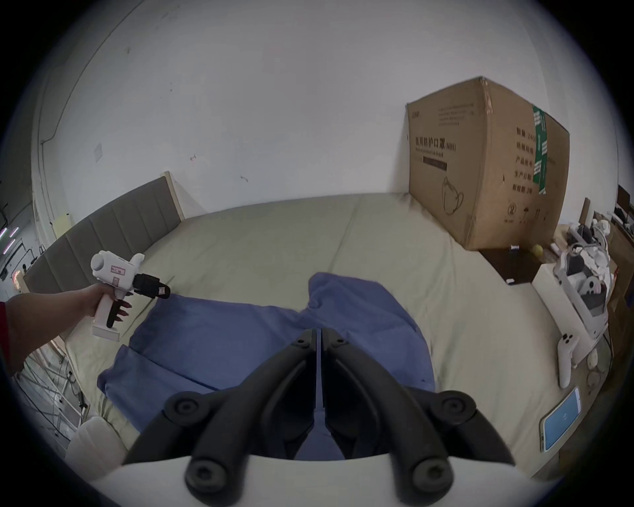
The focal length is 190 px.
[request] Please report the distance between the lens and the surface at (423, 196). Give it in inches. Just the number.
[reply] 29.2
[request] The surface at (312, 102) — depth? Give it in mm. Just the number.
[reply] 744
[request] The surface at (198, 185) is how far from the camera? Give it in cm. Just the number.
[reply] 102.0
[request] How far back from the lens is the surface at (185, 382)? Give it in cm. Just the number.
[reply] 21.8
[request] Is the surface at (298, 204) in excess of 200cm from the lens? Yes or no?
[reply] no
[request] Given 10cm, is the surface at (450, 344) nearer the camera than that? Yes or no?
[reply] no
